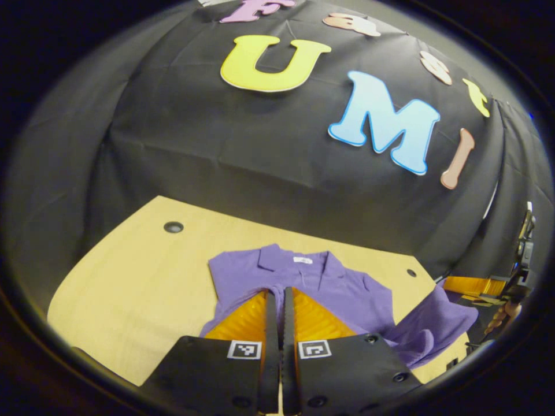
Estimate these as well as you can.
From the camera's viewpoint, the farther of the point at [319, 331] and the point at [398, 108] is the point at [398, 108].
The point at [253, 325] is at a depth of 86 millimetres.
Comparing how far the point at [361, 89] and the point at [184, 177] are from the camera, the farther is the point at [184, 177].
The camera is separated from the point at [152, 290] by 278 millimetres.
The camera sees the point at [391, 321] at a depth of 295 millimetres.
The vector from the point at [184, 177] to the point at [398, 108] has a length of 851 millimetres.
